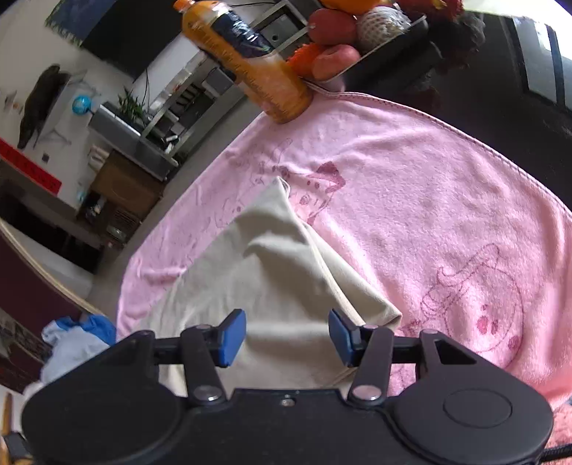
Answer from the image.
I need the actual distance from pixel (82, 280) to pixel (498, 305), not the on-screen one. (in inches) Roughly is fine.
166 inches

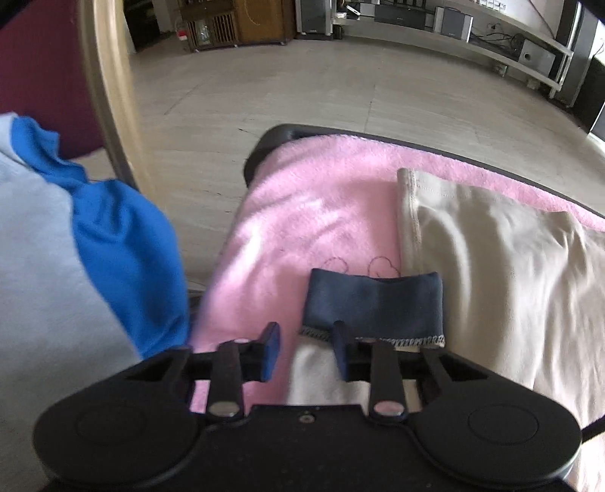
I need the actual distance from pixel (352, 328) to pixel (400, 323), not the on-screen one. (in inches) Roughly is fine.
1 inch

